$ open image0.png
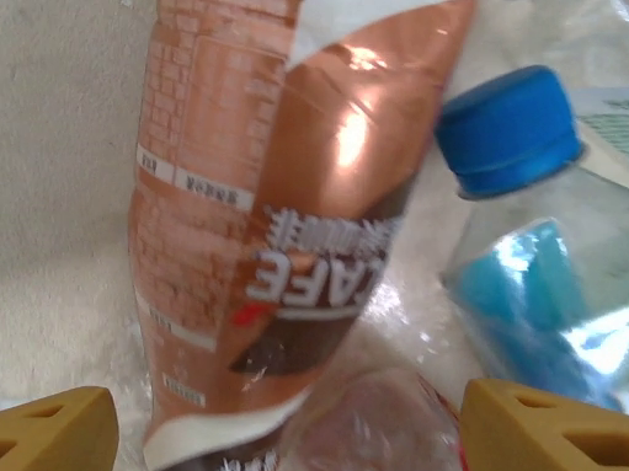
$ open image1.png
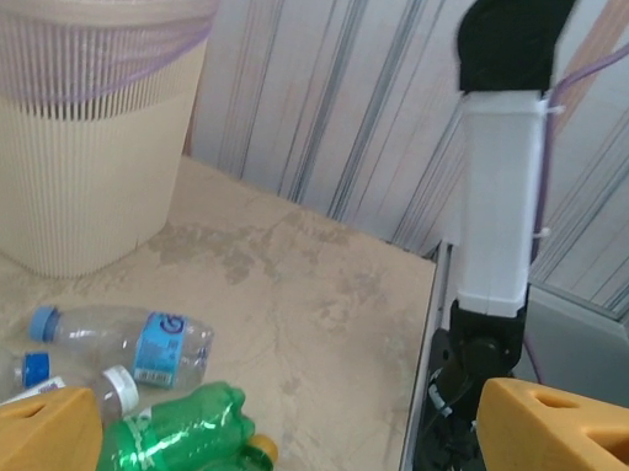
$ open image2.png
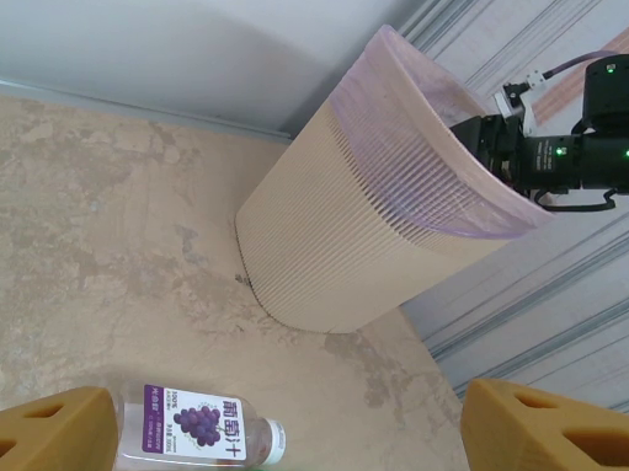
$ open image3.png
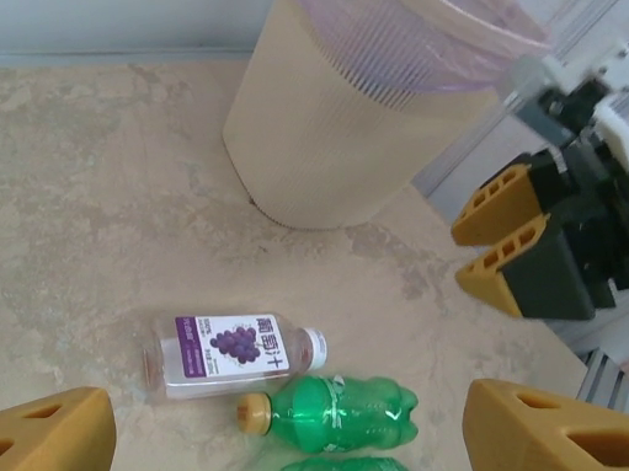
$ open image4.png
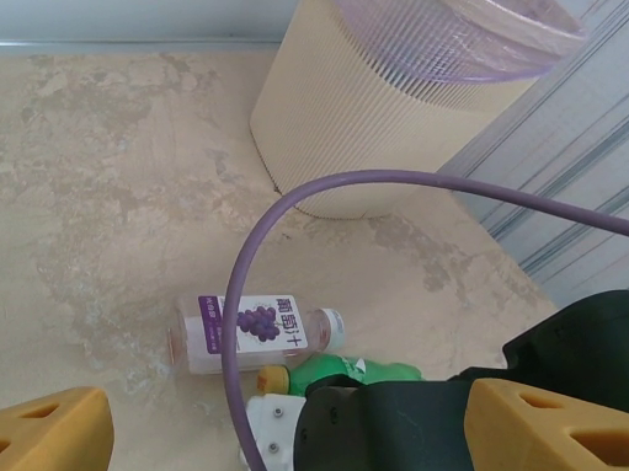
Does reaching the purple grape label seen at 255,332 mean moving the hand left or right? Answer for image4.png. Left
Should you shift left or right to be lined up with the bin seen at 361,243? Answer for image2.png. Right
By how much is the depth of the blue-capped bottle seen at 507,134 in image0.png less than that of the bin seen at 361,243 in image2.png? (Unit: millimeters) 379 millimeters
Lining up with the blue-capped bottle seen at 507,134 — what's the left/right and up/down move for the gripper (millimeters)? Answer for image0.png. Right 50 millimeters, up 44 millimeters
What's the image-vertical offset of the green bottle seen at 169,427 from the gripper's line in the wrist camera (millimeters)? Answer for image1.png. Down 220 millimeters
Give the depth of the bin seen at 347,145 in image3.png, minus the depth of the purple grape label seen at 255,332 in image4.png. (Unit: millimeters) 70 millimeters
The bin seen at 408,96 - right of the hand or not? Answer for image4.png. Yes
